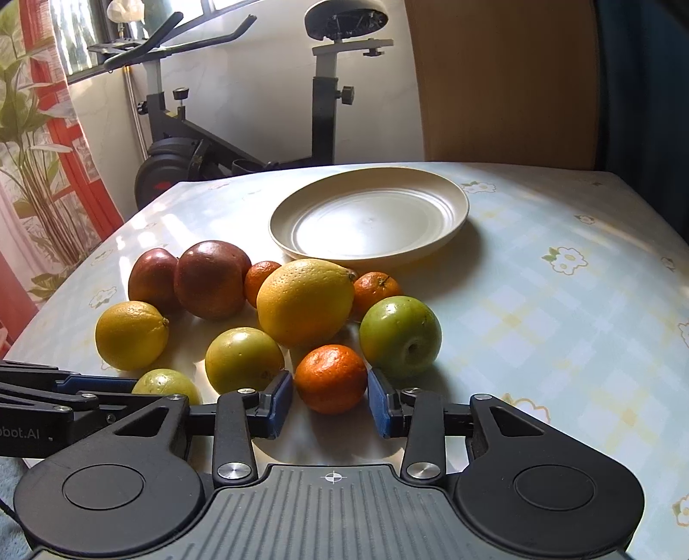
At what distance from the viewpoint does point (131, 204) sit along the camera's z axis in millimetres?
1188

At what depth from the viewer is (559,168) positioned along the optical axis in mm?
401

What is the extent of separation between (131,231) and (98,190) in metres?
0.473

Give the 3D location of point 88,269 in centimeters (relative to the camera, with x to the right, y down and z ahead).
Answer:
(-39.1, -5.6, 41.0)

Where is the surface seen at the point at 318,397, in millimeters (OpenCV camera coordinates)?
(-6, 42, 141)

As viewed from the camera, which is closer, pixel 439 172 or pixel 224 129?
pixel 439 172

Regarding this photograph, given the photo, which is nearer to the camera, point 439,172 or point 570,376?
point 570,376

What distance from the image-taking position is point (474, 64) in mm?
340

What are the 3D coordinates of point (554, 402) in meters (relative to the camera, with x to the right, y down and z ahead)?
(0.126, 0.056, 0.145)

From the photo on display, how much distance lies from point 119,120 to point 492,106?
1441 mm

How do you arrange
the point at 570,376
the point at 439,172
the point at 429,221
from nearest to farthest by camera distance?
the point at 570,376 → the point at 429,221 → the point at 439,172

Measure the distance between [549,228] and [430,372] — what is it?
220mm

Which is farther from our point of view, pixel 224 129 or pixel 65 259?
pixel 224 129

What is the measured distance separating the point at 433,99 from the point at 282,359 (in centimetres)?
44.7

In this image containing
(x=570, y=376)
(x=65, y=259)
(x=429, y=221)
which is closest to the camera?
(x=570, y=376)

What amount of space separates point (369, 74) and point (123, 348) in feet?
3.525

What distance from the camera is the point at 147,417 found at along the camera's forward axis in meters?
0.073

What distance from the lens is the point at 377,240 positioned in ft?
0.964

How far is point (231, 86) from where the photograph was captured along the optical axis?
98.9cm

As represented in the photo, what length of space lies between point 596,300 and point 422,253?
152 millimetres

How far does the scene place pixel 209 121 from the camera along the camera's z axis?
110.8 cm

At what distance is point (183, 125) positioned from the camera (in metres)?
0.851

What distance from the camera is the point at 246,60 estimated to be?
0.903 metres
